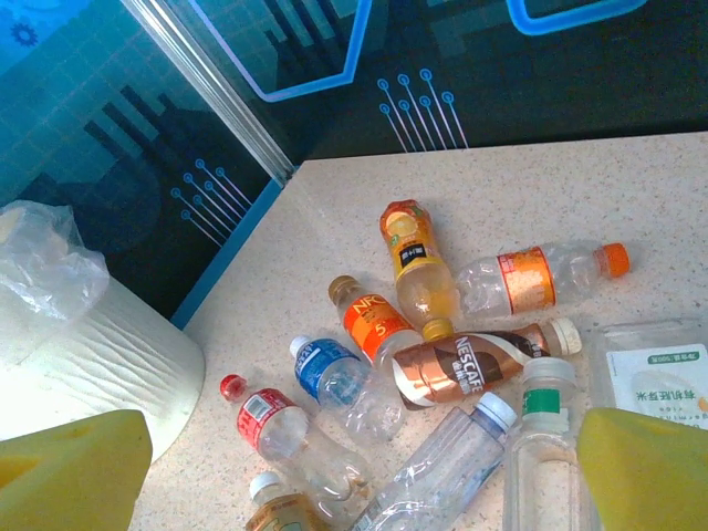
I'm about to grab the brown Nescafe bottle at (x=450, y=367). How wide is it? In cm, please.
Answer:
4.6 cm
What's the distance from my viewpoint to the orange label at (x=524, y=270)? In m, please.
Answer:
0.399 m
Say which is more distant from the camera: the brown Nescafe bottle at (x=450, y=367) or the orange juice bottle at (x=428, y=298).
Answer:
the orange juice bottle
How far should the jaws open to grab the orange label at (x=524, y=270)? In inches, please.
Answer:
1.6 in
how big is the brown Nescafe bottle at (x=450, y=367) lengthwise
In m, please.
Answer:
0.161 m
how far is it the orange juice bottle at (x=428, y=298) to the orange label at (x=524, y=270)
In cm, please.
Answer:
9.9 cm
